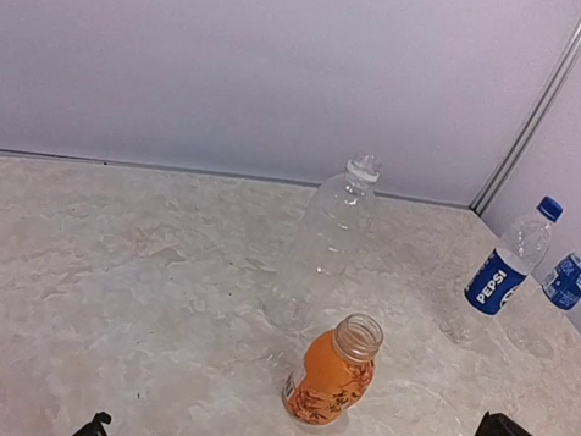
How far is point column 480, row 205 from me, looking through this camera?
Somewhere near 106.7 cm.
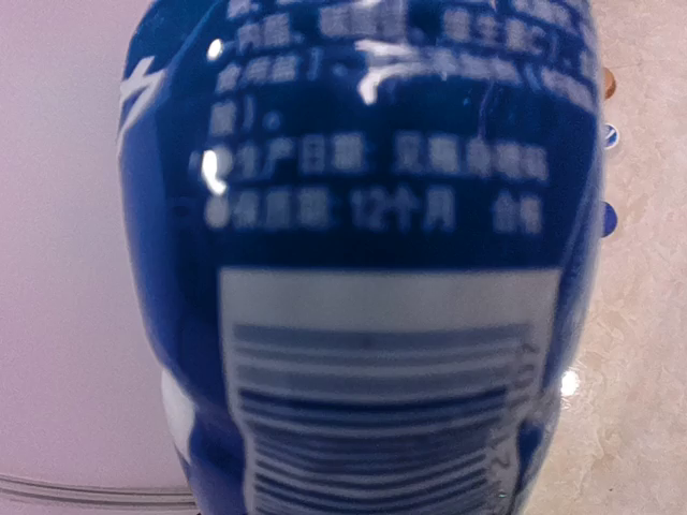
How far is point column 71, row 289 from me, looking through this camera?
Somewhere near 48.5 cm.
